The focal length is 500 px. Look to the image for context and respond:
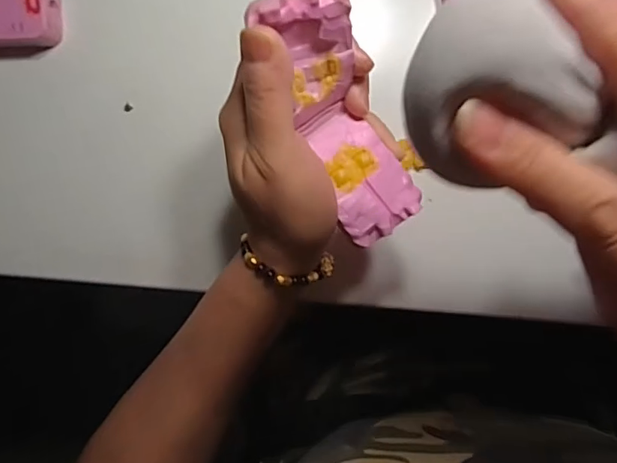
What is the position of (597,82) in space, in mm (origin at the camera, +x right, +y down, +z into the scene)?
(74, -38, 123)

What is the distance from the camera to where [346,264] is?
1.097 feet

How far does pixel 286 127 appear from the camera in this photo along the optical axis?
0.22 metres

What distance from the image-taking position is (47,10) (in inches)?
12.61

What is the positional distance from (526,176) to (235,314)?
6.98 inches

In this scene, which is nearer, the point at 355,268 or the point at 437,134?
the point at 437,134

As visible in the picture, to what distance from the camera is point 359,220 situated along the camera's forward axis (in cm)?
25.4

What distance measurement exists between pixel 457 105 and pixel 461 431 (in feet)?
0.66

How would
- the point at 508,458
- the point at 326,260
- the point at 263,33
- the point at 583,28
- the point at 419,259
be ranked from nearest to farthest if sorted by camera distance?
the point at 583,28
the point at 263,33
the point at 508,458
the point at 326,260
the point at 419,259

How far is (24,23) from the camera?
0.32 metres

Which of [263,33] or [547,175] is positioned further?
[263,33]

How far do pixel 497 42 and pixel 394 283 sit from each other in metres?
0.23

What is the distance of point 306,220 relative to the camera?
234 millimetres

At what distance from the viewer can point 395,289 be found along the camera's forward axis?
33.3 centimetres

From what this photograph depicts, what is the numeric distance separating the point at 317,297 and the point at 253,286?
0.08m

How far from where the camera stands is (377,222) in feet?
0.84

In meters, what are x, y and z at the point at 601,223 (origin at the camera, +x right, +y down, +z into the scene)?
(0.076, -0.002, 0.126)

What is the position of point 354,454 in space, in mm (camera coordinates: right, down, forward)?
(25, 118, 265)

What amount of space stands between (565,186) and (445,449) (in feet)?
0.59

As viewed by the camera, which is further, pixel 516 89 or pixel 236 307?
pixel 236 307

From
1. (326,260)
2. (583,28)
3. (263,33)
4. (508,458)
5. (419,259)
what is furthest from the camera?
(419,259)

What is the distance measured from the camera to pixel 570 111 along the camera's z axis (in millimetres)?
126

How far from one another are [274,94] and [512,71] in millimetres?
111
